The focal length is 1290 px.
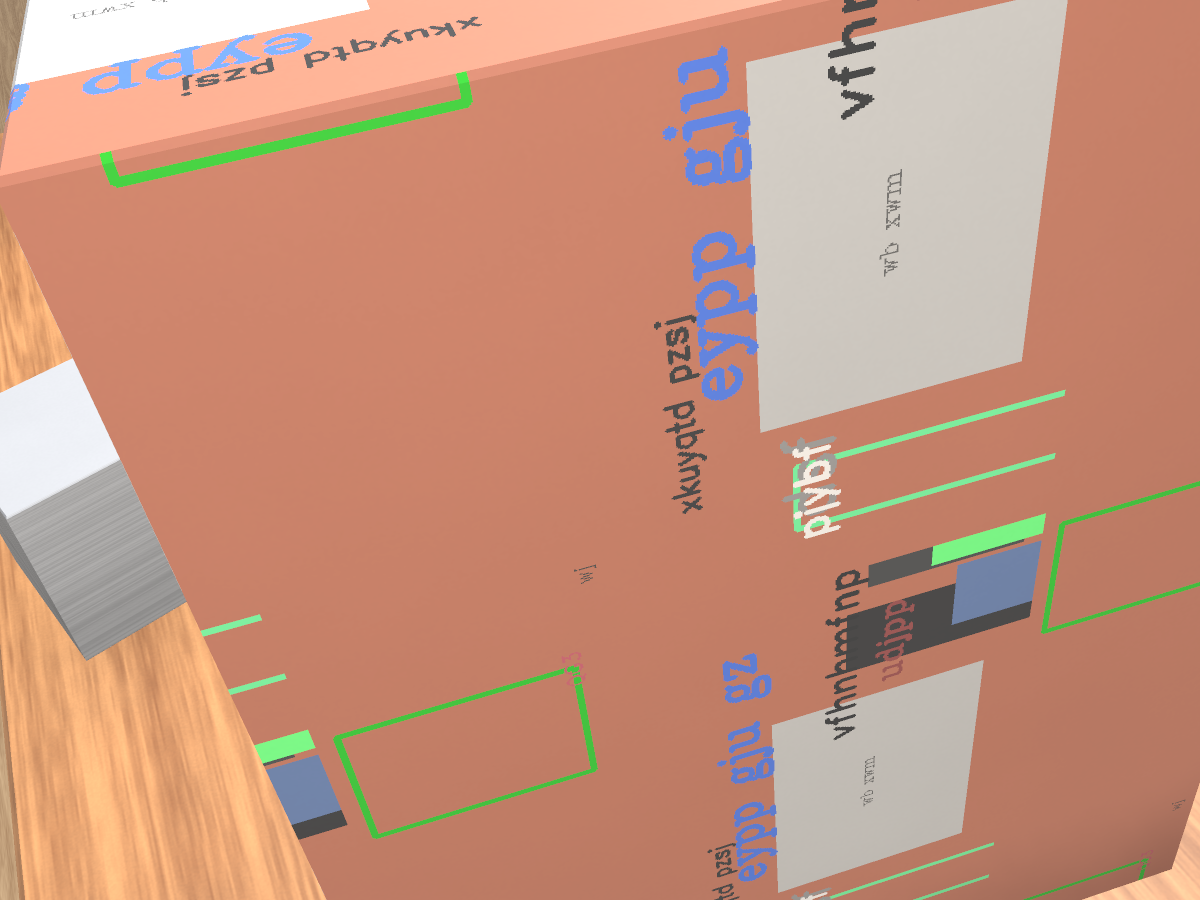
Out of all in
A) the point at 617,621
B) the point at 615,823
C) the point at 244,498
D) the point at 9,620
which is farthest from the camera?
the point at 9,620

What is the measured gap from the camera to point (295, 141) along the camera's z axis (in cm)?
12.8

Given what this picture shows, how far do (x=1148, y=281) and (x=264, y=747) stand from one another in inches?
5.36

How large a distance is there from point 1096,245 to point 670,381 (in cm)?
5.8

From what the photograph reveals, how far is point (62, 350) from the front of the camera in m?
0.493

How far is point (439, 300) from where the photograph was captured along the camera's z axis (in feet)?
0.470

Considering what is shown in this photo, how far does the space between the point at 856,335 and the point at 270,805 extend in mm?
223

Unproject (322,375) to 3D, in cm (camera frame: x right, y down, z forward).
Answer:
(-3.1, -0.8, 14.5)

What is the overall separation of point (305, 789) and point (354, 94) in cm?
10.5

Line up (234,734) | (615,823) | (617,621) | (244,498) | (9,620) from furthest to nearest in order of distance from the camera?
(9,620) > (234,734) > (615,823) > (617,621) > (244,498)

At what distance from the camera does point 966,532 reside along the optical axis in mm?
193

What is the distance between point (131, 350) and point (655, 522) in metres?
0.071

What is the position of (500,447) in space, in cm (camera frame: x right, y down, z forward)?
(-1.2, 0.0, 15.8)

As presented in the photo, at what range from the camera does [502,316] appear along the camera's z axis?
147mm

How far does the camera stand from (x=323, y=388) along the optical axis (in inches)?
5.75

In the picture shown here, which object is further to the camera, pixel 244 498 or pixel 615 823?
pixel 615 823

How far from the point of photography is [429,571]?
0.550 ft

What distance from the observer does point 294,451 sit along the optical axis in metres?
0.150

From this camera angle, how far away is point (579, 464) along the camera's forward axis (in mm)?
164

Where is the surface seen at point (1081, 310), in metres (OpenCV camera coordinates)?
(0.064, -0.019, 0.171)

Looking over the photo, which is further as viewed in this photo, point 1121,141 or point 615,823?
point 615,823

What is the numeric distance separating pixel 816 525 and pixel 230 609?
81mm
